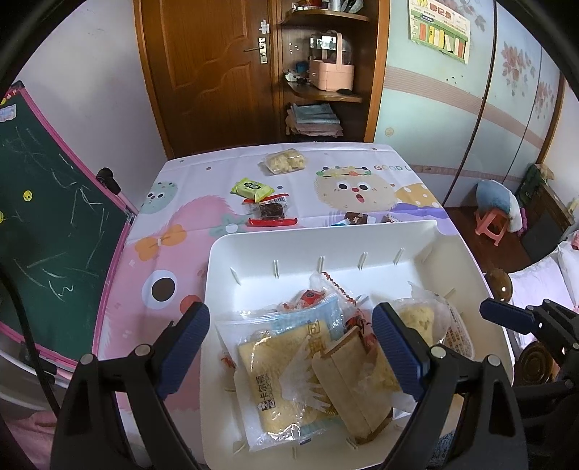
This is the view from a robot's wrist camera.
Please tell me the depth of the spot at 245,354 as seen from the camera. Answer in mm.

About 180 mm.

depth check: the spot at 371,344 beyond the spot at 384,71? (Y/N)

N.

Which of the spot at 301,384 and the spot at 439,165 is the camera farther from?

The spot at 439,165.

